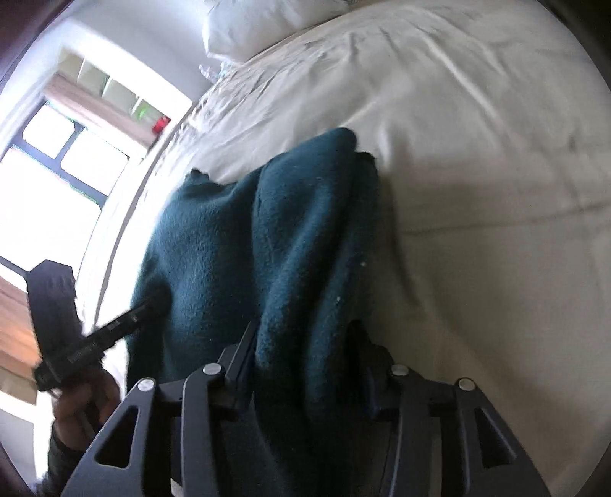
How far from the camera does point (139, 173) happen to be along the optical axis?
1.513 m

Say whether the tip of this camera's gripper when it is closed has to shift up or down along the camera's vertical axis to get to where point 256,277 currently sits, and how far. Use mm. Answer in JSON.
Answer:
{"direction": "up", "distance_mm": 29}

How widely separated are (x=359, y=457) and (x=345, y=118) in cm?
24.8

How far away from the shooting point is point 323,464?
0.074m

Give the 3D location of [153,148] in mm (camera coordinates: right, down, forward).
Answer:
(-1415, -1075, 1638)

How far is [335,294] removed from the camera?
0.294 feet

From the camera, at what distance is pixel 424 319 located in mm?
95

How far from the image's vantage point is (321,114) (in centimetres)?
20.9

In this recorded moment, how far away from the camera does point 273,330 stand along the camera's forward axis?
0.090 m

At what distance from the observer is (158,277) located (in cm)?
17.7

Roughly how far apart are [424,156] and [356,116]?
0.087 metres

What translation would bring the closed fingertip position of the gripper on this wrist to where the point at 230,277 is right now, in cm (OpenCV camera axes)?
(-4.7, -2.8, 0.7)

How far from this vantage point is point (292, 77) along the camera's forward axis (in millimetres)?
335

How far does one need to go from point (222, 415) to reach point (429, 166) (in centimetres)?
16.2

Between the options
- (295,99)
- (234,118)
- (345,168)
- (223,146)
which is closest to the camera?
(345,168)

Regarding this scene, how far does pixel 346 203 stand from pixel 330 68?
1.054 feet

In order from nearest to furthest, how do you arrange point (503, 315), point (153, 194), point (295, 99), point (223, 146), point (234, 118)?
point (503, 315), point (295, 99), point (223, 146), point (234, 118), point (153, 194)

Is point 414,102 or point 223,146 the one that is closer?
point 414,102

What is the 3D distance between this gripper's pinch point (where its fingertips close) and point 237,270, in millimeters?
55

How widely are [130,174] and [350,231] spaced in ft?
8.950

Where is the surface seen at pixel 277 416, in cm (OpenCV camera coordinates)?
(-1.2, 6.2, 8.1)

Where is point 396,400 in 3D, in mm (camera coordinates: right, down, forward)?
(29, 44, 63)

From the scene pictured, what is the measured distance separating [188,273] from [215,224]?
0.134 ft

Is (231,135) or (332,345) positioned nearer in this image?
(332,345)

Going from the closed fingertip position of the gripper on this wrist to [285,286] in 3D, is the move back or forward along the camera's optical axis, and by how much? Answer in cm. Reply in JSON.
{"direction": "back", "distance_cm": 3.3}

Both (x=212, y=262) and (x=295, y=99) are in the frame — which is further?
(x=295, y=99)

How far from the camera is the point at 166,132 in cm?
155.1
